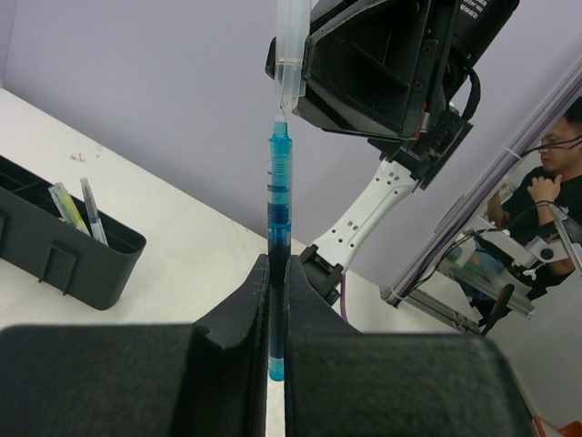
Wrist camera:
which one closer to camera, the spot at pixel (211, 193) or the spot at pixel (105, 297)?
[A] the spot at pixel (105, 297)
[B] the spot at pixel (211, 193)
[A]
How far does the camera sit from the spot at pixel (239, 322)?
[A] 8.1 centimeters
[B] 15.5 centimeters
[A]
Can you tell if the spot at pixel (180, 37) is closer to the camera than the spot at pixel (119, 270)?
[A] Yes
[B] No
[B]
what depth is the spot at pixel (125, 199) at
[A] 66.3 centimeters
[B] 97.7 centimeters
[A]
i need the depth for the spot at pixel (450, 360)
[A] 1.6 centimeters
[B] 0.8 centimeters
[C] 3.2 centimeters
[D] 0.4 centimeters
[C]
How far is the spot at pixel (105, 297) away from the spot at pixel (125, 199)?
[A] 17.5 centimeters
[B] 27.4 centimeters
[B]
